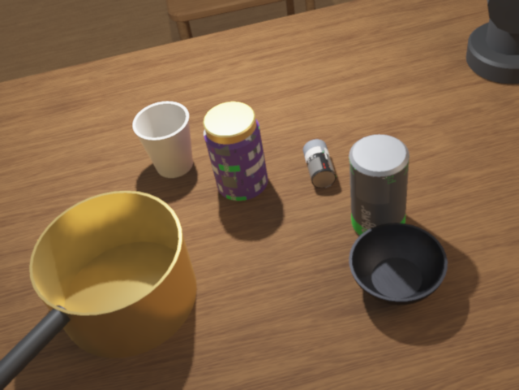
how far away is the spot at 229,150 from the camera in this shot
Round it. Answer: around 31 in
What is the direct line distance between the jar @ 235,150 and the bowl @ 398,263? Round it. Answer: around 9 in
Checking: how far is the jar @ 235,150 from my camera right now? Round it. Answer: around 31 in
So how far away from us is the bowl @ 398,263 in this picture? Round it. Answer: around 29 in
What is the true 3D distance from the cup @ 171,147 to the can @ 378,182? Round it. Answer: around 12 in
